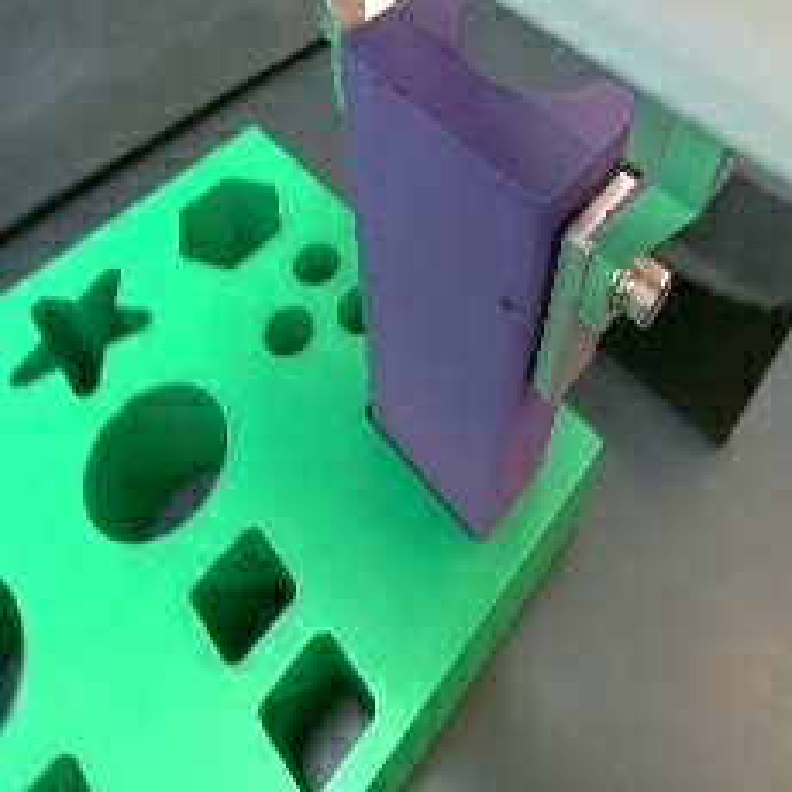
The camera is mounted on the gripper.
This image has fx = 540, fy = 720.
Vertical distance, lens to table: 22.3 cm
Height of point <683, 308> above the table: 4.5 cm
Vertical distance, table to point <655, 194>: 16.1 cm
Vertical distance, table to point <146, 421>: 3.7 cm
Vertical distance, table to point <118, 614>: 4.9 cm
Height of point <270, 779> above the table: 4.9 cm
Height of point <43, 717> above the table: 4.9 cm
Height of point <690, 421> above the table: 0.0 cm
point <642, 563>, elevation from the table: 0.0 cm
